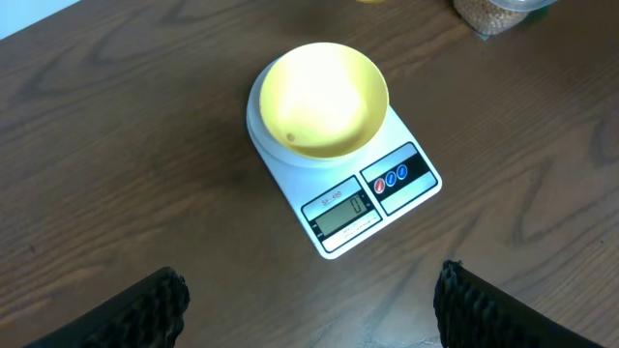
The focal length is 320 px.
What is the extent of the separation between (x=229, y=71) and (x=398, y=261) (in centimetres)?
30.2

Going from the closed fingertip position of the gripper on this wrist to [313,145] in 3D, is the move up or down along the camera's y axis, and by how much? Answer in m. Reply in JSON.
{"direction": "up", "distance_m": 0.063}

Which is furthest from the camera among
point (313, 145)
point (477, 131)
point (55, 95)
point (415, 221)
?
point (55, 95)

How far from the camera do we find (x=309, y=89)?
1.086 ft

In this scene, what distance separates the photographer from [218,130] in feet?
1.220

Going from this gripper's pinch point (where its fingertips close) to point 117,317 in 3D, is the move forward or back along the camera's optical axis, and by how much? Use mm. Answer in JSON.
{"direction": "back", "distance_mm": 31}

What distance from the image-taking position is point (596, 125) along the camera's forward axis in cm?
36.5

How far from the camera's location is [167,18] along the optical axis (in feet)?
1.380

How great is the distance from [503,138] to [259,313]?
332 millimetres

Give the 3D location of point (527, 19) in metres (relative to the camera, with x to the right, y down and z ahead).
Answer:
(0.284, -0.204, 0.409)

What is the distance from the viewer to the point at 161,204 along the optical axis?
1.140 ft

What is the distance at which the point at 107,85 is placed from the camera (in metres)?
0.393

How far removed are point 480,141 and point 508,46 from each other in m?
0.142

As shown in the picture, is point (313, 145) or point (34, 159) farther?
point (34, 159)

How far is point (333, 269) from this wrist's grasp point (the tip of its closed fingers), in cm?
23.9

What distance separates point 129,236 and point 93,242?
39 millimetres

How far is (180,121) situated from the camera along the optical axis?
376 millimetres

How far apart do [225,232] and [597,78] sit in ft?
1.574

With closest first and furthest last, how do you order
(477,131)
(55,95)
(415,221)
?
(415,221) → (477,131) → (55,95)

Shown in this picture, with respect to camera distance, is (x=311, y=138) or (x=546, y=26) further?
(x=546, y=26)

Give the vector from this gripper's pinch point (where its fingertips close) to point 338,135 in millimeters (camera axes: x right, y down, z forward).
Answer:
(28, -72, 217)

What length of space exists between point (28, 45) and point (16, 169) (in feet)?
0.574

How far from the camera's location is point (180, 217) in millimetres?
343

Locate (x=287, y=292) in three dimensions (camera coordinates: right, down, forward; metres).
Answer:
(-0.024, 0.119, 0.319)

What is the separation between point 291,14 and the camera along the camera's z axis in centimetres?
41.9

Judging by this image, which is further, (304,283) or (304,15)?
(304,15)

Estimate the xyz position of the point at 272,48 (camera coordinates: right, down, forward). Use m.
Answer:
(-0.051, -0.162, 0.403)
